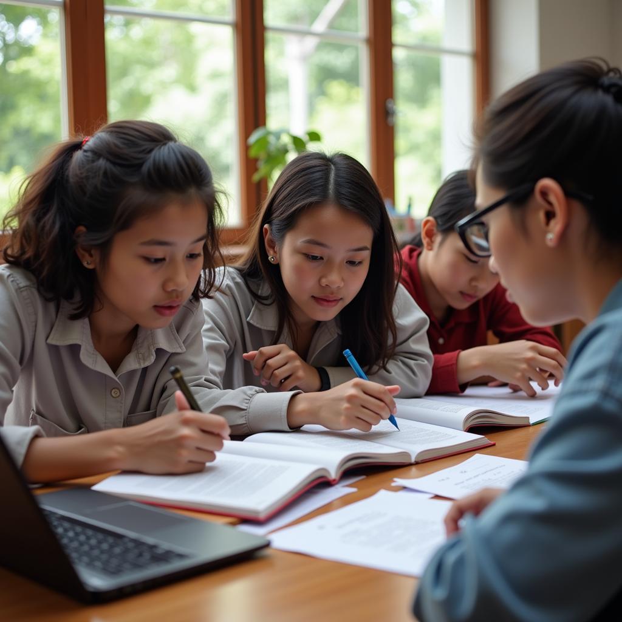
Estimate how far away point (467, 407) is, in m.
1.656
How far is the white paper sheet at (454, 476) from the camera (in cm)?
118.5
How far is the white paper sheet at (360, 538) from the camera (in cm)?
95.0
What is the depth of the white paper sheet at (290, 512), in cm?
105.8
